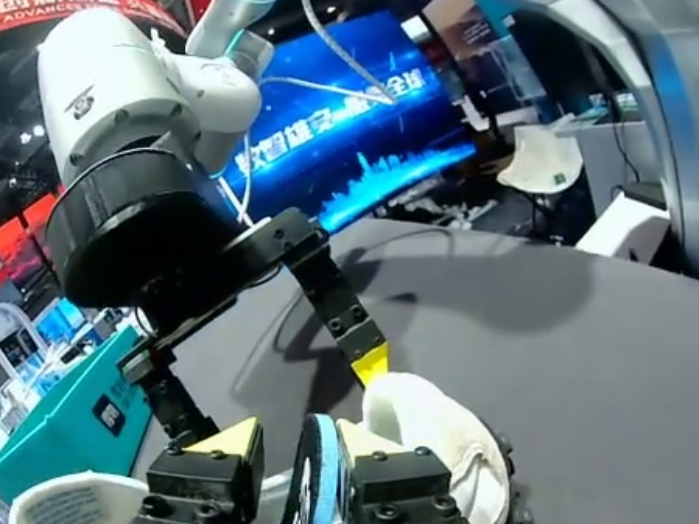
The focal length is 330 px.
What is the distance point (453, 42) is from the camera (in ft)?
12.45

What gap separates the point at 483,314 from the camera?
298 millimetres

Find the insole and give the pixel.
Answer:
[310, 503]

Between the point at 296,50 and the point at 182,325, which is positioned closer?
the point at 182,325

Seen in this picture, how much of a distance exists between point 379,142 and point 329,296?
2377 millimetres

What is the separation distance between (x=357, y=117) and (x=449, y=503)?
2443 millimetres

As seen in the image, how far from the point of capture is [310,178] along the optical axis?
222.1 cm

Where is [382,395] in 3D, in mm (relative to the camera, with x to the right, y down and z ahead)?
(12, 46, 108)

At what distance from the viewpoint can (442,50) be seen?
12.584 ft

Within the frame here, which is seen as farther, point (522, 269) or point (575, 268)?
point (522, 269)

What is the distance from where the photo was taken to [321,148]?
2201mm

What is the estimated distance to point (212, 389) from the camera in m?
0.44

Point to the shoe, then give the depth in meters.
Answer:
[449,426], 0.096 meters

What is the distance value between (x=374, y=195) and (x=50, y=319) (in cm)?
603.6

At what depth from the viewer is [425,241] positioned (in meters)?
0.54

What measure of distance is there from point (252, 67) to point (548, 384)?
0.63 m

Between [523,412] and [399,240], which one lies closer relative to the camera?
[523,412]

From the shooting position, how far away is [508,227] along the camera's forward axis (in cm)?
213.2

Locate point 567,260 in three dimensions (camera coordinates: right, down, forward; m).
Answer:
(0.232, -0.009, 0.294)
